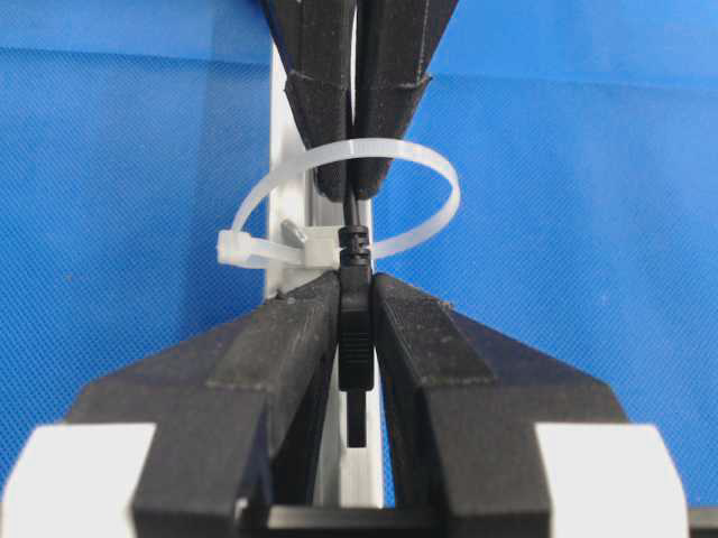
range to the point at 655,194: 24.3 centimetres
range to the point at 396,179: 23.4 centimetres
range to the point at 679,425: 20.4 centimetres
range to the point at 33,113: 23.1 centimetres
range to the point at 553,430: 6.7 centimetres
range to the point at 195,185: 22.5 centimetres
